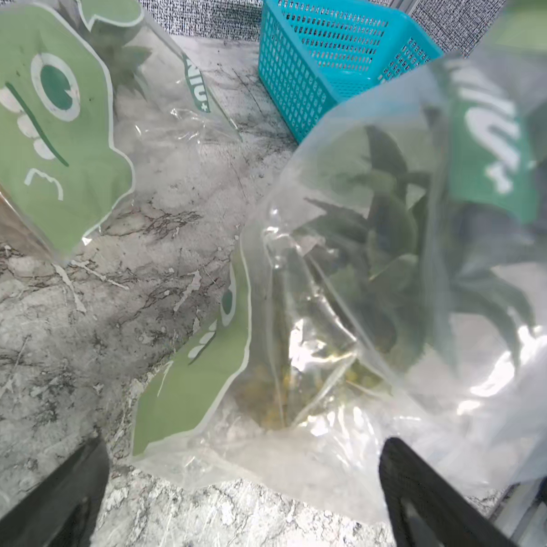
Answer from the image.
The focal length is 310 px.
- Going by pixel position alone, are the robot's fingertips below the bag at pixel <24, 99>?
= yes
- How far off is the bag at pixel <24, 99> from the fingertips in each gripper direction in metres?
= left 0.15, up 0.10, forward 0.19
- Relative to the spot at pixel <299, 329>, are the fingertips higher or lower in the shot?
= lower
